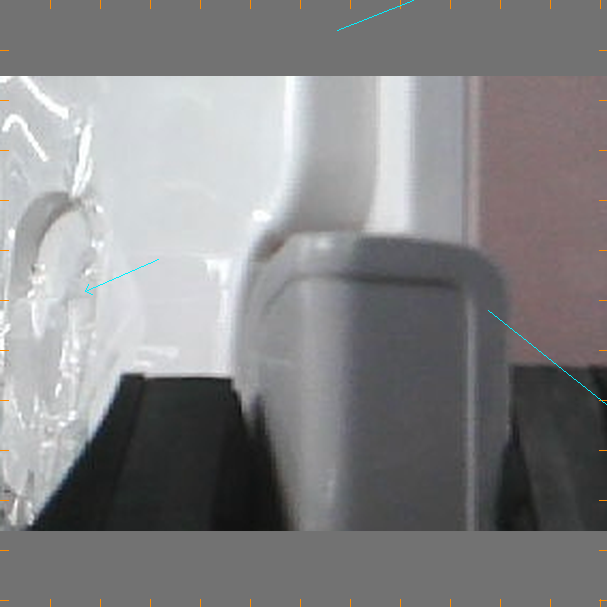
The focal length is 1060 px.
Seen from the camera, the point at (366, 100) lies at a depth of 99mm.
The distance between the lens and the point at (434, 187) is 96mm.
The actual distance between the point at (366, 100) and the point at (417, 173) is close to 9mm.
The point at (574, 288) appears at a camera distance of 131mm.
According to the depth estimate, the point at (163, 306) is 127mm from the camera.
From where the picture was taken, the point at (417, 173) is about 96mm away.
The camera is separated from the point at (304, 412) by 98mm.
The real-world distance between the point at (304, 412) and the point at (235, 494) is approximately 9mm.
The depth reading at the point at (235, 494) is 96mm.
